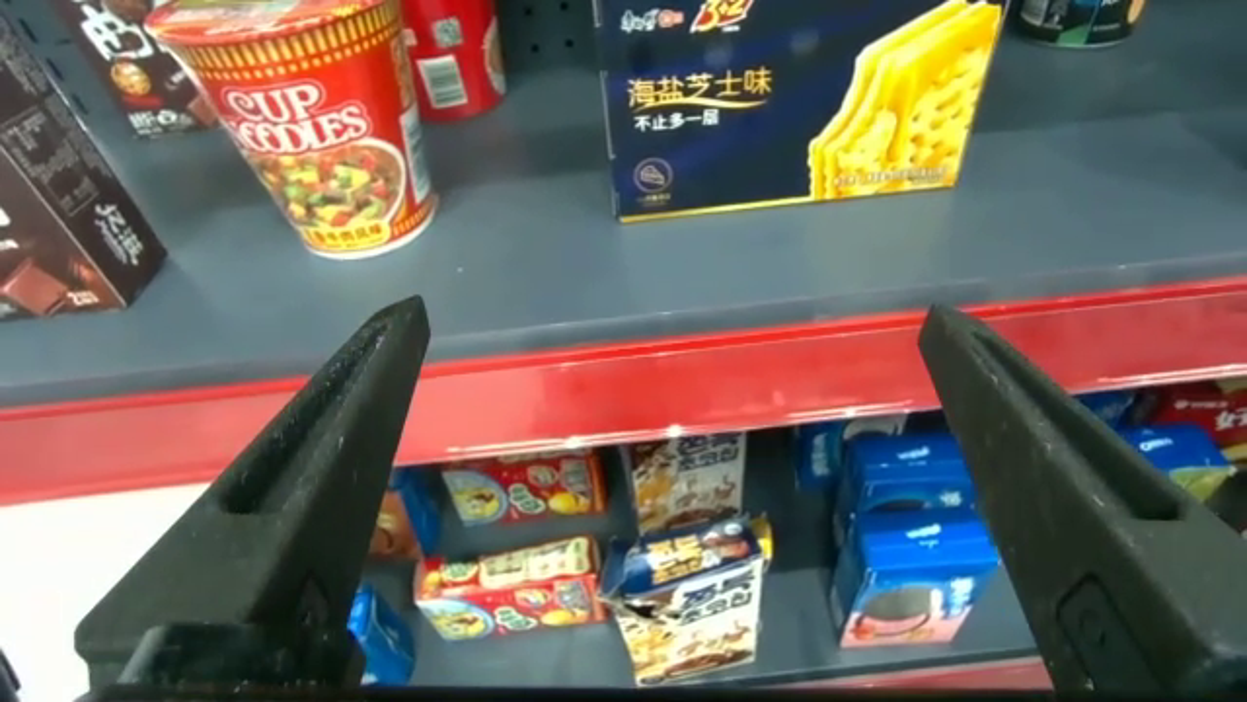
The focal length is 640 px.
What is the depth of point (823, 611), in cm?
59.3
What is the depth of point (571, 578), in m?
0.542
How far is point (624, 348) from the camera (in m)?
0.249
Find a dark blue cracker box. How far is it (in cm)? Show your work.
Position in the image: (906, 474)
Endpoints: (883, 437), (904, 510)
Apparent size = √((904 - 883)² + (510 - 437)²) = 76 px
Actual size ≈ 6.3 cm
Distance = focal length × actual size / apparent size = 640 × 6.3 / 76 = 53.1 cm
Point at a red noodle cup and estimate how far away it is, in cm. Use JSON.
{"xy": [301, 67], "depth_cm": 23.3}
